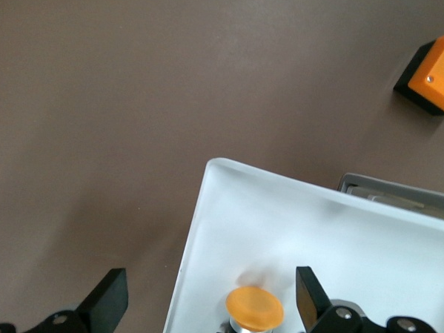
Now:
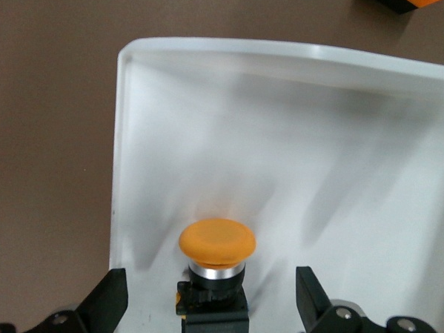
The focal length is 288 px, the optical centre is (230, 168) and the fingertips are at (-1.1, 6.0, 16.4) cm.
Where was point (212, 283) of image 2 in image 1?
out of view
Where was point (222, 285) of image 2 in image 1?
out of view
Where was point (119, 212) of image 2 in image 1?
[184, 269]
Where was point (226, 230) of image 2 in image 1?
[262, 300]
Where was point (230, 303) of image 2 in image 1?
out of view
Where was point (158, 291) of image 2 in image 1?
out of view
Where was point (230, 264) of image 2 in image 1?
[261, 329]
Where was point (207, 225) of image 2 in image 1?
[247, 291]
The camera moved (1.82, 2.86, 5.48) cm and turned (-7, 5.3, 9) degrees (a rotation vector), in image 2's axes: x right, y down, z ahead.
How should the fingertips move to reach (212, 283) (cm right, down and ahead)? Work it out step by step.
In image 1: out of view, so can't triangulate
Depth ≈ 14.6 cm
Right of the camera = (x - centre x) × depth / focal length = (212 - 230) × 14.6 / 288 = -0.9 cm
Down from the camera = (y - centre y) × depth / focal length = (283 - 168) × 14.6 / 288 = 5.8 cm
From the fingertips = (right, down, depth) - fingertips = (-0.9, 5.8, 14.6) - (-1.1, 6.0, 16.4) = (0.2, -0.2, -1.8) cm
If I closed now, would that point be between the fingertips? yes
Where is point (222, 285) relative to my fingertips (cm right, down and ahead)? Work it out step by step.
In image 1: out of view, so can't triangulate
Depth ≈ 14.7 cm
Right of the camera = (x - centre x) × depth / focal length = (222 - 230) × 14.7 / 288 = -0.4 cm
Down from the camera = (y - centre y) × depth / focal length = (285 - 168) × 14.7 / 288 = 6.0 cm
From the fingertips = (right, down, depth) - fingertips = (-0.4, 6.0, 14.7) - (-1.1, 6.0, 16.4) = (0.7, 0.0, -1.7) cm
If I closed now, would that point be between the fingertips? yes
